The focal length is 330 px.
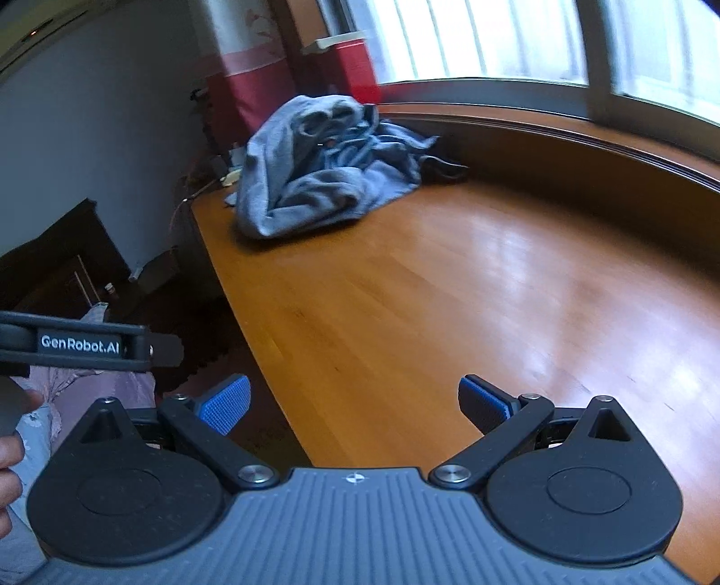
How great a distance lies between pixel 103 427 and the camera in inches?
2.71

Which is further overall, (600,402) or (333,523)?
(600,402)

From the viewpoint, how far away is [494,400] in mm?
103

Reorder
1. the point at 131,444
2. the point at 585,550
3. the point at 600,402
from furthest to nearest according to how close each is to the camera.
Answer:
1. the point at 600,402
2. the point at 131,444
3. the point at 585,550

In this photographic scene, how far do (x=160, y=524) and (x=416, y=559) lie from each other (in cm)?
4.2

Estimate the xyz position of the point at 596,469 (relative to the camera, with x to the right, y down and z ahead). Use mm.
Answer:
(49, 33, 52)

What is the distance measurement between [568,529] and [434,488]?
0.027 metres

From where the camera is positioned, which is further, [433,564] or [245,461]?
[245,461]

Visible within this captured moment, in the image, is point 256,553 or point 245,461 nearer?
point 256,553

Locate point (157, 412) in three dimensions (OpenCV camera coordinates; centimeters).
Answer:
(-6.2, 3.0, 8.2)

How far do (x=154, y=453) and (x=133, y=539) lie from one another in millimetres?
26

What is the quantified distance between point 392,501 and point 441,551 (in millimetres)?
14

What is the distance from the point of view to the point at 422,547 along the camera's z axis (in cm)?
4.1

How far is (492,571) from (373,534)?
0.065 feet

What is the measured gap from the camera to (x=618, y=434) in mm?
68

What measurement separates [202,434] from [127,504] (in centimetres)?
3.1

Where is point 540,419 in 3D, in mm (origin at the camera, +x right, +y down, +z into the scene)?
(48, 30, 80)

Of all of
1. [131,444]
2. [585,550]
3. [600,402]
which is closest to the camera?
[585,550]

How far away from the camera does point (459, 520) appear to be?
0.153 ft

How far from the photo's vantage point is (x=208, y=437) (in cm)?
7.1

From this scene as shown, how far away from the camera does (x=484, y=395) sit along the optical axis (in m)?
0.109

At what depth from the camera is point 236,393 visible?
11.1cm

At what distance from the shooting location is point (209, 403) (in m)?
0.094
